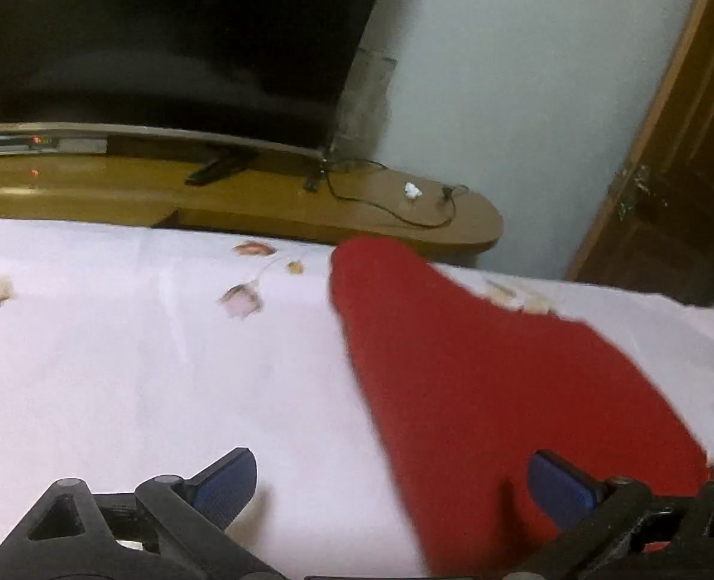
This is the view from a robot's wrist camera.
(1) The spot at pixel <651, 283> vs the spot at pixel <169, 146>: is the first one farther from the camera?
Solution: yes
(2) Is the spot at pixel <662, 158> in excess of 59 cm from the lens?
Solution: yes
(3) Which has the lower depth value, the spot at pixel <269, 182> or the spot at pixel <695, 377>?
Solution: the spot at pixel <695, 377>
